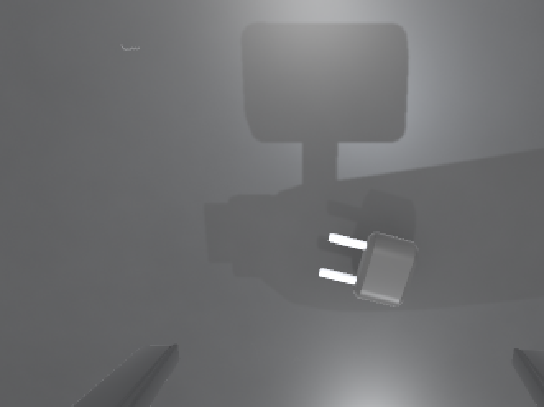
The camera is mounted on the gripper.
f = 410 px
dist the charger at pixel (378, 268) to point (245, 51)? Estimated: 0.116 m.
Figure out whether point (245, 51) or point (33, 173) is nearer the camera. Point (245, 51), I think.
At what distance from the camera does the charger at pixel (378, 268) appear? Roughly 0.189 m from the viewpoint.
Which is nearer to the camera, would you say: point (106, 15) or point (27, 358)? That's point (106, 15).
